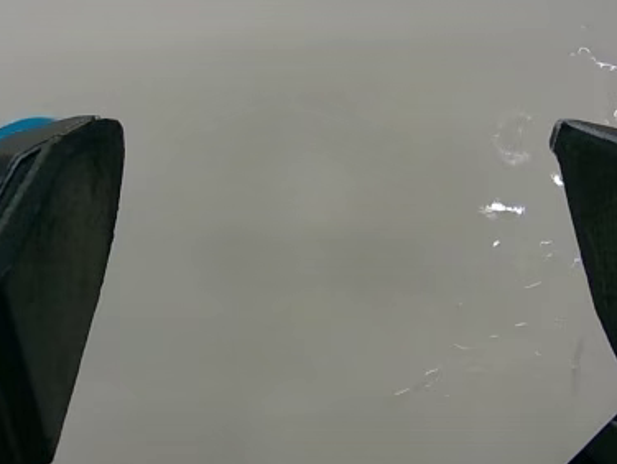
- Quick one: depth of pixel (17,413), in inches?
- 2.6 in
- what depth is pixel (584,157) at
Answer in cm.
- 9.1 cm
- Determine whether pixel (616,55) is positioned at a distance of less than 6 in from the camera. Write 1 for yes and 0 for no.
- 0
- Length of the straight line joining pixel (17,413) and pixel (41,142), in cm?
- 3.0 cm
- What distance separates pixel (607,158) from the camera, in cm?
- 8.5 cm
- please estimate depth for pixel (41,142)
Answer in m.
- 0.074 m
